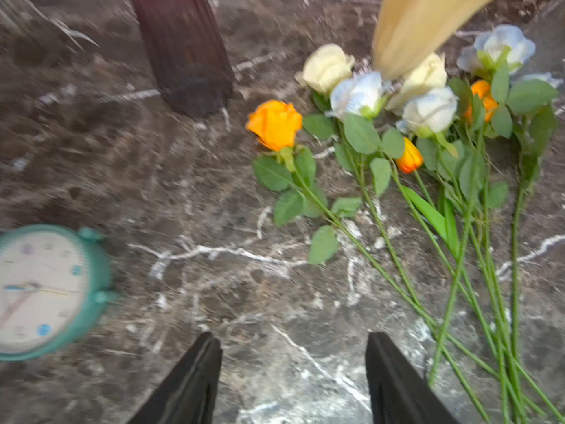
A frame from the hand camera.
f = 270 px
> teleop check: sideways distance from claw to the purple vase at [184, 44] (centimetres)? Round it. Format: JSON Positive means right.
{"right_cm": -11}
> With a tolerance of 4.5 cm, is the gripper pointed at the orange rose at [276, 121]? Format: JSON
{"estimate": true}
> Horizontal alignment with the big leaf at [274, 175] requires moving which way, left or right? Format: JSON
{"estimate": "left"}
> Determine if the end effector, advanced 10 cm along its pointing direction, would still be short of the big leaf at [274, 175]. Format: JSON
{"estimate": true}
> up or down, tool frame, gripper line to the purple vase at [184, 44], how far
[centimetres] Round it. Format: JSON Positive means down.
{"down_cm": -9}
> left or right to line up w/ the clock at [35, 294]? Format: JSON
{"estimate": "left"}
